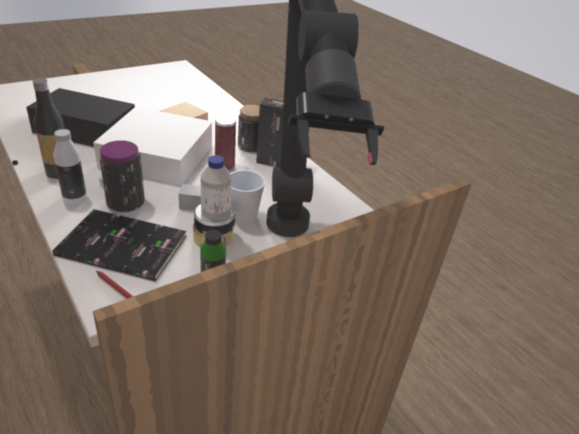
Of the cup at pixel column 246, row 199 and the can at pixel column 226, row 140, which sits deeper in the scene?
The can
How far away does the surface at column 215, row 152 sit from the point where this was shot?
Around 1.28 m
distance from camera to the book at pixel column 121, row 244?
Around 1.02 m
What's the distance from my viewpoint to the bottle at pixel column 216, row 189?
Around 0.98 m
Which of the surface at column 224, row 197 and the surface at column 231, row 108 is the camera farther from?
The surface at column 231, row 108
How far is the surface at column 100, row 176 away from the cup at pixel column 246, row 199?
Around 0.37 m
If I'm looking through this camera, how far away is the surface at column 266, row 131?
Around 1.29 m
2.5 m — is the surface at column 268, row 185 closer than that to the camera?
Yes
